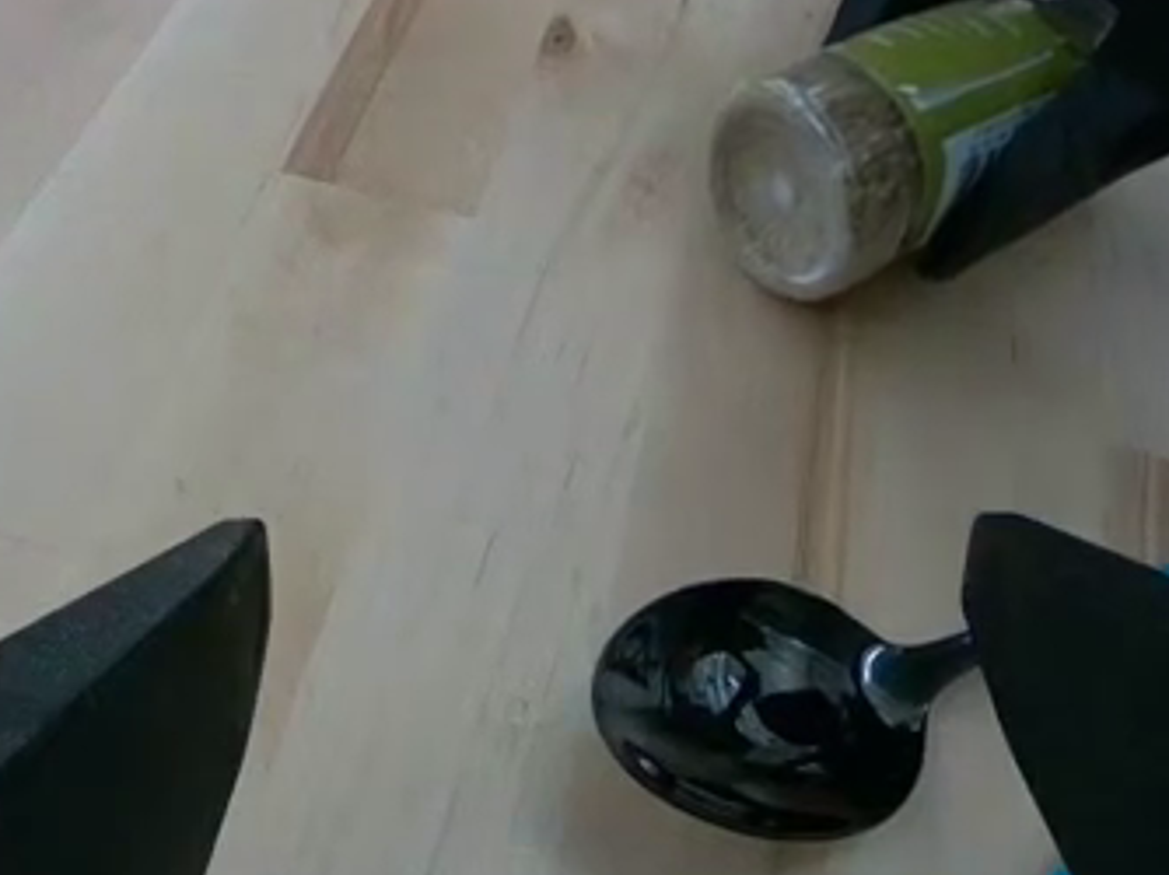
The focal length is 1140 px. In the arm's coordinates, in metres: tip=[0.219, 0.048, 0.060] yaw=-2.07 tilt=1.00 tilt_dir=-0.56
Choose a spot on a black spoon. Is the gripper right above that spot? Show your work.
Black spoon: pixel (764, 712)
Going straight down, the gripper lands at: (540, 798)
Gap right in the image ≈ 0.028 m
Gap up in the image ≈ 0.005 m
Image right, in the arm's axes = (cos(yaw), sin(yaw)) = (cos(-2.07), sin(-2.07)) = (-0.479, -0.878)
Image up, in the arm's axes = (-sin(yaw), cos(yaw)) = (0.878, -0.479)
Move = gap right × image right + gap up × image up = 0.028 × (-0.479, -0.878) + 0.005 × (0.878, -0.479) = (-0.009, -0.027) m
Goal = tip + move = (0.219, 0.048) + (-0.009, -0.027) = (0.210, 0.021) m
Distance to move = √((-0.009)² + (-0.027)²) = 0.028 m
Lined up (within 0.02 m)? 0.028 ≥ 0.02, so no
